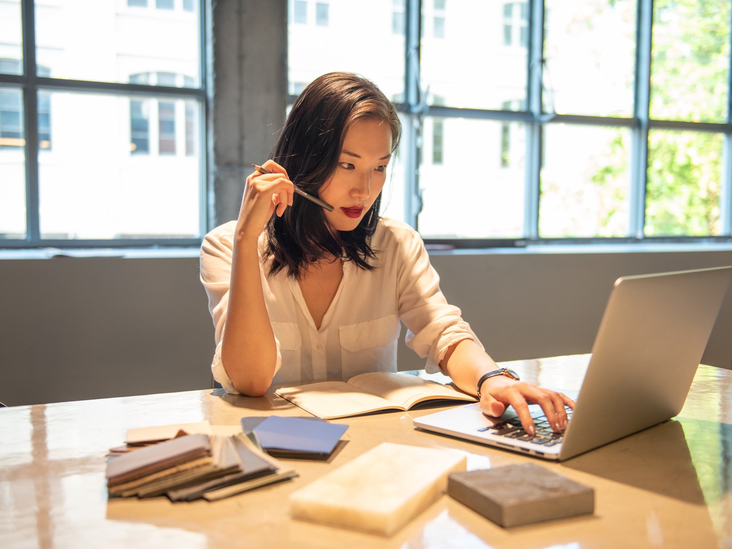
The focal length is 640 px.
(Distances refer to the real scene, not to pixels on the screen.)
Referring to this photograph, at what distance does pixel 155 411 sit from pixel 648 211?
381 cm

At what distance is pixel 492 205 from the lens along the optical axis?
3743 mm

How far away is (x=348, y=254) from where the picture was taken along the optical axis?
5.54 feet

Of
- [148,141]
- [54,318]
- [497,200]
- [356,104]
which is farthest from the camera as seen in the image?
[497,200]

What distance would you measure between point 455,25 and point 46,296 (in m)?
2.55

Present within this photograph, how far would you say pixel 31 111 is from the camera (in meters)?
2.74

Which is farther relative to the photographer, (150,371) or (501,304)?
(501,304)

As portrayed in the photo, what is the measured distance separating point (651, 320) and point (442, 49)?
298 centimetres

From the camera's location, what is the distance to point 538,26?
146 inches

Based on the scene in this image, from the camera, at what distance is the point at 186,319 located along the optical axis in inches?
106

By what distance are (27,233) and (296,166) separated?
179 centimetres

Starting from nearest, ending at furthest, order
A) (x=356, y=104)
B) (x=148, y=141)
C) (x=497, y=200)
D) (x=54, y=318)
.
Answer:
1. (x=356, y=104)
2. (x=54, y=318)
3. (x=148, y=141)
4. (x=497, y=200)

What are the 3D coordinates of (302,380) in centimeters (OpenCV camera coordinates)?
(-16, 27, 161)

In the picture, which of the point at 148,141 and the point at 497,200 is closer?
the point at 148,141

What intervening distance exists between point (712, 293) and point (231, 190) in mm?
2278

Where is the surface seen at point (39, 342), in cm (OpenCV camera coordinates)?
(-128, 27, 247)

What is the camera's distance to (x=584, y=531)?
2.36 ft

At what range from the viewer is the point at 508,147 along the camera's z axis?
12.3 feet

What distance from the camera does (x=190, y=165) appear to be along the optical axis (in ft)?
10.1

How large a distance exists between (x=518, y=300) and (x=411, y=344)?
74.0 inches

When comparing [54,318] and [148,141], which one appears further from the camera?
[148,141]

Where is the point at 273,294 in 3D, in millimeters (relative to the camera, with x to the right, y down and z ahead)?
(-231, 50, 1596)

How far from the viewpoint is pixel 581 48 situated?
12.7 feet
